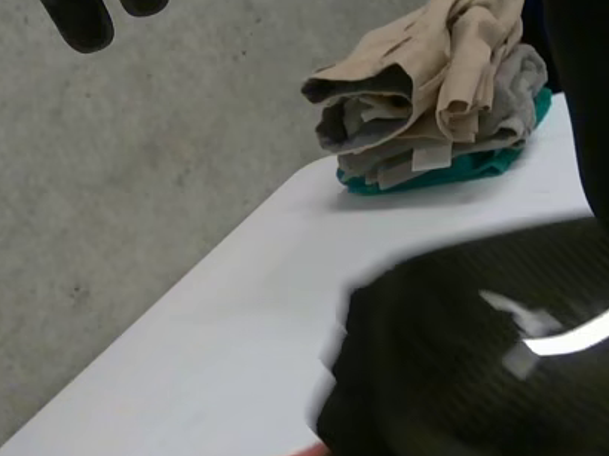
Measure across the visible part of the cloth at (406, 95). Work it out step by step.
Actual size ≈ 23.9 cm
Edges: (325, 149), (520, 21)
Size in the image = sqrt((520 - 325)^2 + (149 - 21)^2) = 233 px
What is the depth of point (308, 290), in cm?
55.9
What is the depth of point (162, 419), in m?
0.475
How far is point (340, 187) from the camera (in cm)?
78.7
